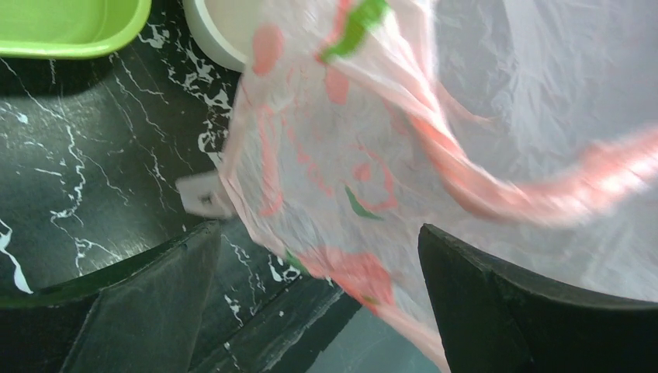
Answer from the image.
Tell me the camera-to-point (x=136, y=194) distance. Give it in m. 0.318m.
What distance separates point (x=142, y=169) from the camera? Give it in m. 0.321m.
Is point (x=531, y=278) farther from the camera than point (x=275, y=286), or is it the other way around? Point (x=275, y=286).
